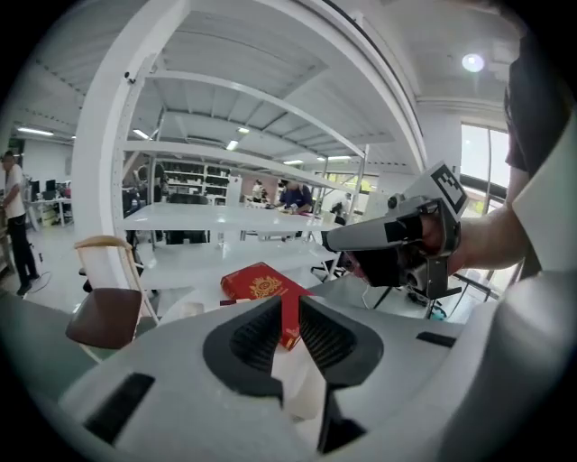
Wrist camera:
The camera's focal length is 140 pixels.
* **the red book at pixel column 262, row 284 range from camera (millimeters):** 396
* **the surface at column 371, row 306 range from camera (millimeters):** 1296
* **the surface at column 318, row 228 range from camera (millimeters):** 1269
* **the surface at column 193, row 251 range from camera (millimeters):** 1116
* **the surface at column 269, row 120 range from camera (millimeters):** 977
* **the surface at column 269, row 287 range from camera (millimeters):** 391
